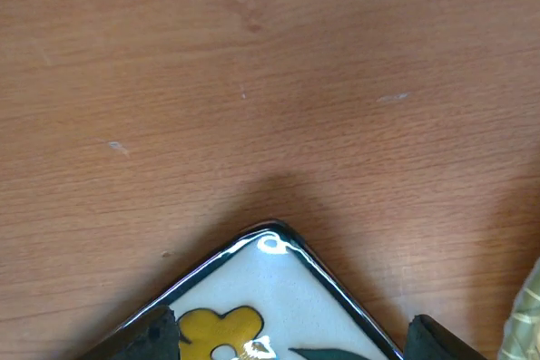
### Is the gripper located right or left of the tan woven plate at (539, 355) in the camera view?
left

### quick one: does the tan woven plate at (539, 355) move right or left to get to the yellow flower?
left

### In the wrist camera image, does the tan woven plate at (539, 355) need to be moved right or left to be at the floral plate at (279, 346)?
left

